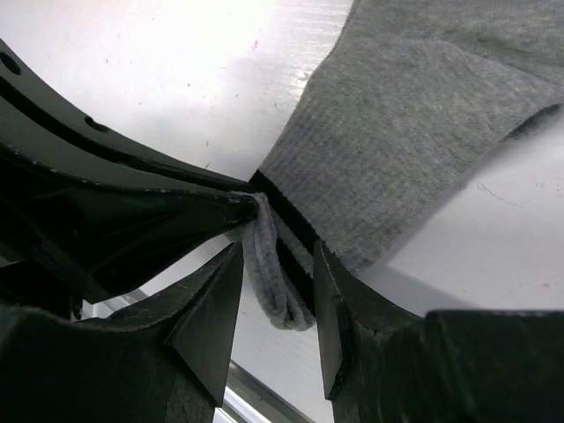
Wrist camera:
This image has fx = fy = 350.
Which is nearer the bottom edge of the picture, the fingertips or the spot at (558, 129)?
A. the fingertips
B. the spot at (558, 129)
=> A
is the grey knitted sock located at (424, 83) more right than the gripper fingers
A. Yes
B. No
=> A
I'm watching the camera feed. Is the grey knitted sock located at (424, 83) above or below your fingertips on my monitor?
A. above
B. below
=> A
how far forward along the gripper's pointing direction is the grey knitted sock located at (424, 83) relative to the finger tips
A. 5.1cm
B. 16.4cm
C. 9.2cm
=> A
